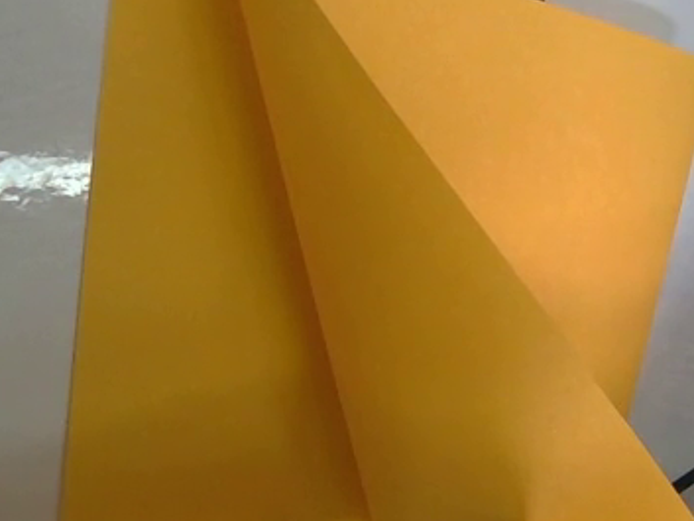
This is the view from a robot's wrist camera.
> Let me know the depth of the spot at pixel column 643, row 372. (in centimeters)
14.0
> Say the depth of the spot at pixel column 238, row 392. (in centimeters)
8.5
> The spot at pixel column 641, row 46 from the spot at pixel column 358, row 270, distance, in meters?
0.070
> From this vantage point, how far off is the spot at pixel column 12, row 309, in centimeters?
6.9
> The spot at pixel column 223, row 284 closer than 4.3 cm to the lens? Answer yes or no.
no
